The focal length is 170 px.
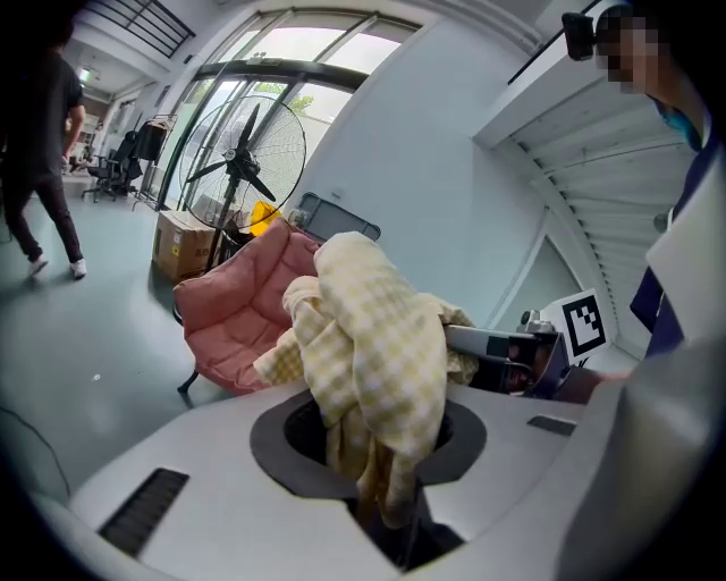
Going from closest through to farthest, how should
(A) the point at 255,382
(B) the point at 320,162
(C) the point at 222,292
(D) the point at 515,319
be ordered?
1. (A) the point at 255,382
2. (C) the point at 222,292
3. (B) the point at 320,162
4. (D) the point at 515,319

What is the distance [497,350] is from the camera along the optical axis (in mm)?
137

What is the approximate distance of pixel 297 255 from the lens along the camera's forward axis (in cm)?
93.8

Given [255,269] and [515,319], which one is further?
[515,319]

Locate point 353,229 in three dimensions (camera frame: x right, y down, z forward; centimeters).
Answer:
(-8.2, -46.7, 130.8)

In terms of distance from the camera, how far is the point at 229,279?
2.066ft

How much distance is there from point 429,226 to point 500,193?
2.969ft

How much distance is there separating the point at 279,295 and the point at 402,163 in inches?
58.68

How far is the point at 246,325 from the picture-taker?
69.1cm

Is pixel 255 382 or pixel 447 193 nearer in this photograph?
pixel 255 382

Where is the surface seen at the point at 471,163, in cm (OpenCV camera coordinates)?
(104.8, -122.2, 129.4)

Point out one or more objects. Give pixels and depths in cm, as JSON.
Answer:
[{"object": "cloth", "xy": [380, 352], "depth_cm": 7.4}, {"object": "chair", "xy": [233, 305], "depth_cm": 64.8}]

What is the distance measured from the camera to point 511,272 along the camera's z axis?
5.116ft

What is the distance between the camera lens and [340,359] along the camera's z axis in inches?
3.23

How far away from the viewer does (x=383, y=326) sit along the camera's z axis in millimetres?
81

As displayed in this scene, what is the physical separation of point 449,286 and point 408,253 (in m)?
0.539

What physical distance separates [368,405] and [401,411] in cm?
1.5

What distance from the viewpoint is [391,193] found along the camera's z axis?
4.624 ft
